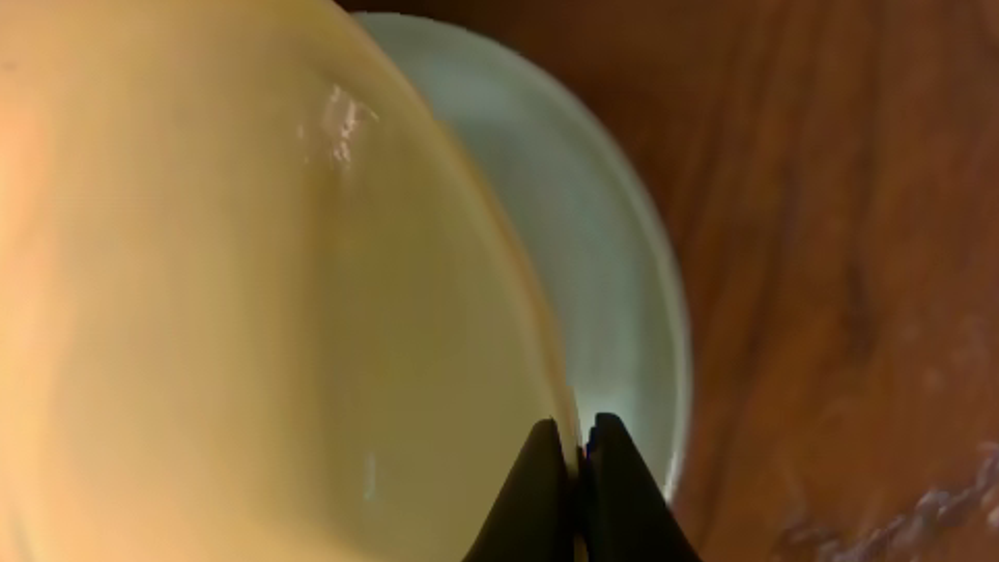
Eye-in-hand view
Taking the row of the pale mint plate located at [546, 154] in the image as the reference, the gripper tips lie below it.
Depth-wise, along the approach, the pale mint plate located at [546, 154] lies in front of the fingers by 3.8 in.
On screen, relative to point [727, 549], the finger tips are higher.
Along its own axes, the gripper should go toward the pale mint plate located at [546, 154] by 0.2 in left and 0.6 in up.
